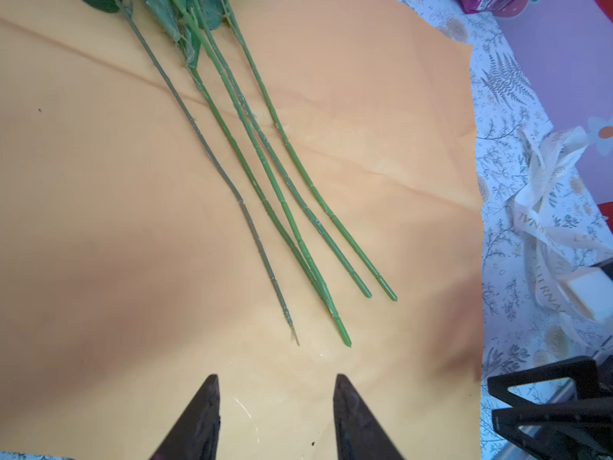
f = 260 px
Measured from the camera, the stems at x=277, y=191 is 9.0 inches away.
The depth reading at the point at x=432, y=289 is 11.6 inches.
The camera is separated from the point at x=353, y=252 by 10.6 inches.
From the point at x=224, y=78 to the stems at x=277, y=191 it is 5.0 inches.
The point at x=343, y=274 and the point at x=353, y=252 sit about 1.0 inches from each other.
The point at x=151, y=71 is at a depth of 9.2 inches.
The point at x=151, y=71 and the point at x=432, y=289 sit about 13.9 inches from each other.
